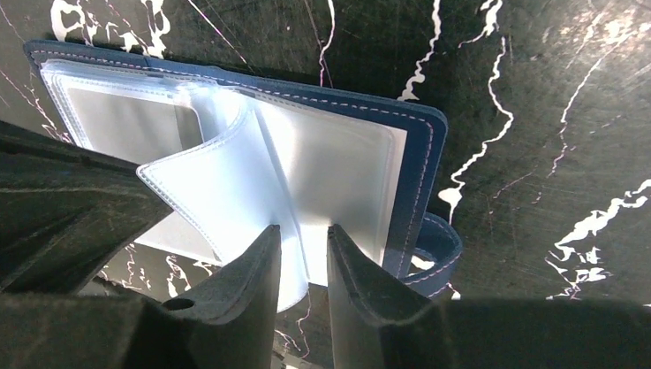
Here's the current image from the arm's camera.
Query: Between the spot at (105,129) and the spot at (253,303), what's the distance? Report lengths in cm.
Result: Around 10.5 cm.
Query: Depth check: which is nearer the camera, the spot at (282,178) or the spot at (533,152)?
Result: The nearer one is the spot at (533,152).
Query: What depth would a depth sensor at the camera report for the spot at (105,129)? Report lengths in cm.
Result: The spot at (105,129) sits about 14.5 cm away.
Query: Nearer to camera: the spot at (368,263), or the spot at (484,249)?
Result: Closer: the spot at (368,263)
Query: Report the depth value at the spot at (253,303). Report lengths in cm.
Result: Somewhere near 8.2 cm.
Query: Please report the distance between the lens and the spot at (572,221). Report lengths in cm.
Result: 11.9 cm.
